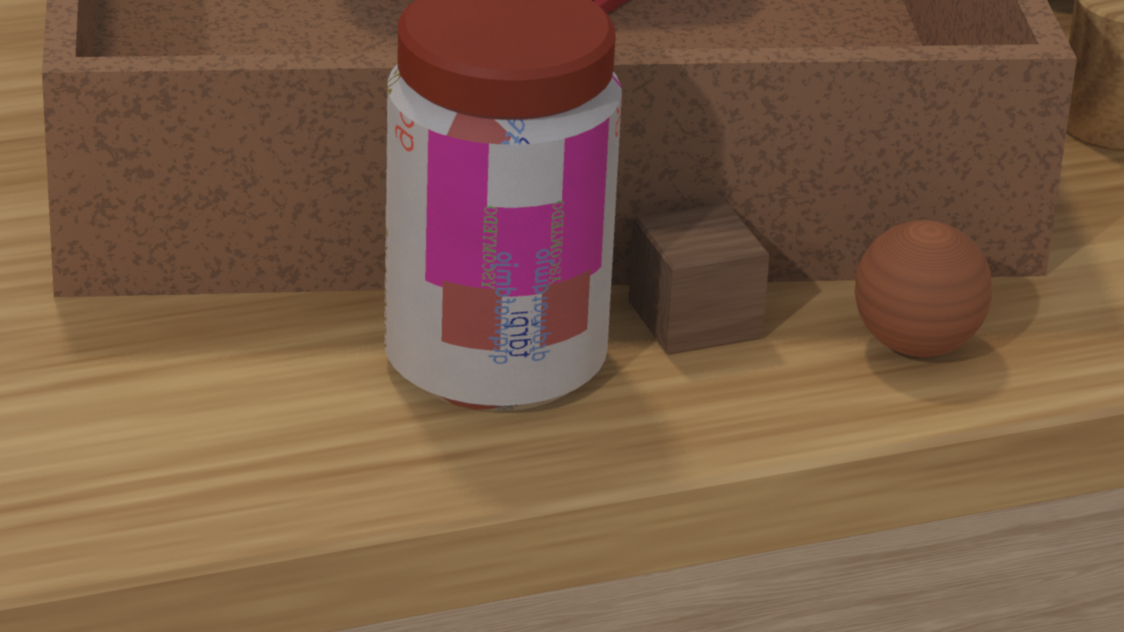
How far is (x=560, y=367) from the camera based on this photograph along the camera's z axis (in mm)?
900

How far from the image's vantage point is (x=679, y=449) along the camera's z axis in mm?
896

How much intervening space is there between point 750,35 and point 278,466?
0.978 ft

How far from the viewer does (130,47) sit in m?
1.078

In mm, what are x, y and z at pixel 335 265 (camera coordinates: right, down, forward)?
(-67, -15, 954)

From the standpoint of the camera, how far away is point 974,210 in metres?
0.967

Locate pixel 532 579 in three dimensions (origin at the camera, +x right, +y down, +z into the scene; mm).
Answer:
(-8, 72, 881)

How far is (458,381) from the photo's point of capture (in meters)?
0.898

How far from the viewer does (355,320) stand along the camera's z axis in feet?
3.102

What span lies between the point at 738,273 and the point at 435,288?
0.097 metres

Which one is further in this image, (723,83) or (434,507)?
(723,83)

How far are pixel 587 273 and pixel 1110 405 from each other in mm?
158

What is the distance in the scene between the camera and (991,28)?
3.299 feet

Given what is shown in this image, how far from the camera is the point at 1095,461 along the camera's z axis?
0.929m

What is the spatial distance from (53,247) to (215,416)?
81 mm

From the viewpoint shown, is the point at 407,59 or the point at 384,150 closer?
the point at 407,59
